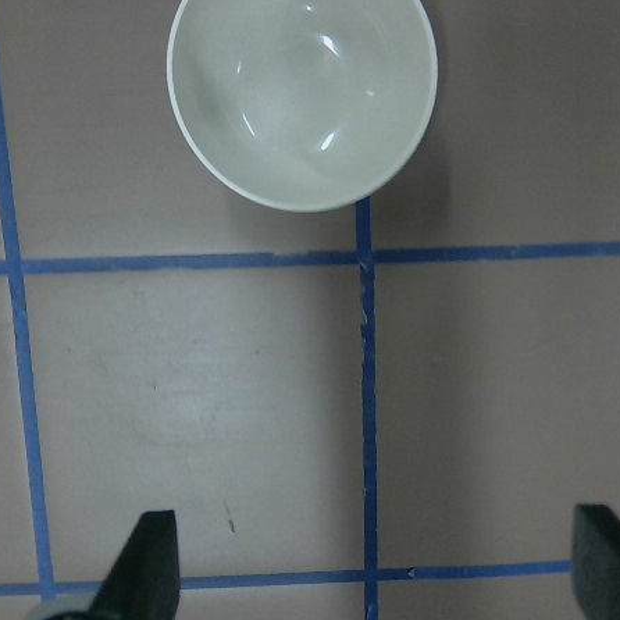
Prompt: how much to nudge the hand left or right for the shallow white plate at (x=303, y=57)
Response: Should be 26 mm to the left.

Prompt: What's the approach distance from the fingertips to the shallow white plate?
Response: 285 mm or so.

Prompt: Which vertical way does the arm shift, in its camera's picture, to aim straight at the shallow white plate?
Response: Nudge it up.

